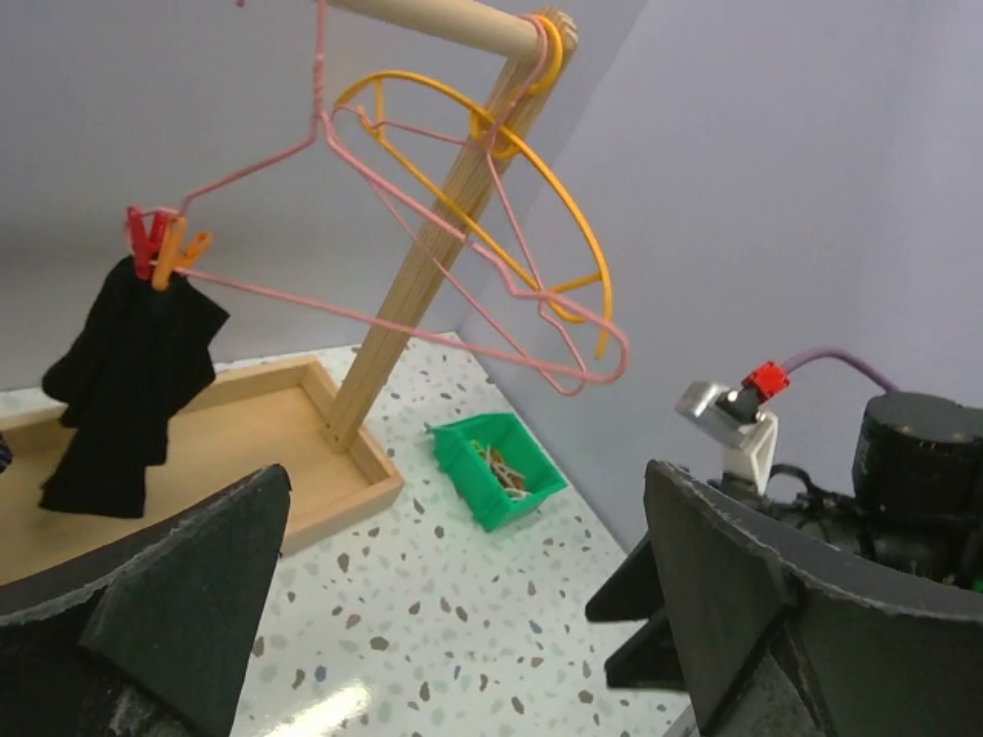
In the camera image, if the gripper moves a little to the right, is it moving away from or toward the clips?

away from

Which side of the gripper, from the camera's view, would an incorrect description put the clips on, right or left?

right

